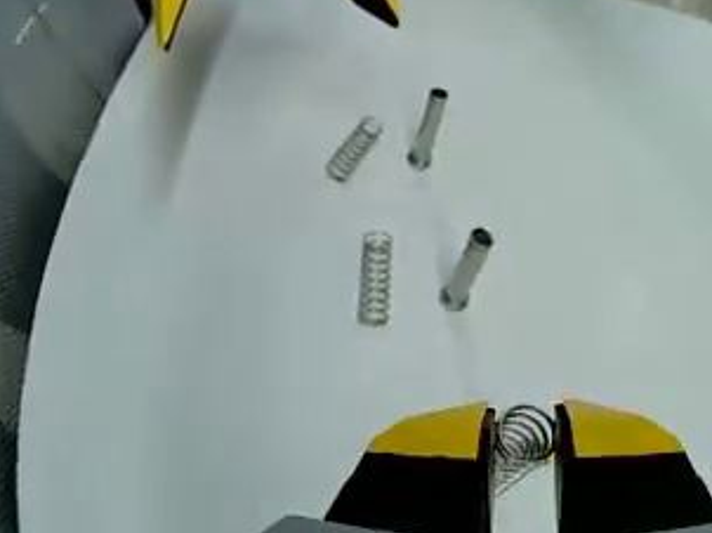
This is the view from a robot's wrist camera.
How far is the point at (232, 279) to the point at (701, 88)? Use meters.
~0.547 m.
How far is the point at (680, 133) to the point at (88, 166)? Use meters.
~0.505 m.
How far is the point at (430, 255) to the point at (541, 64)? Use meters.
~0.262 m.
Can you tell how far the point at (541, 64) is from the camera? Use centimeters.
~42.0 cm.
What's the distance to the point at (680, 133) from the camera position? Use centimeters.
~39.2 cm.
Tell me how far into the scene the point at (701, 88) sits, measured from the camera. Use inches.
~17.9 in.
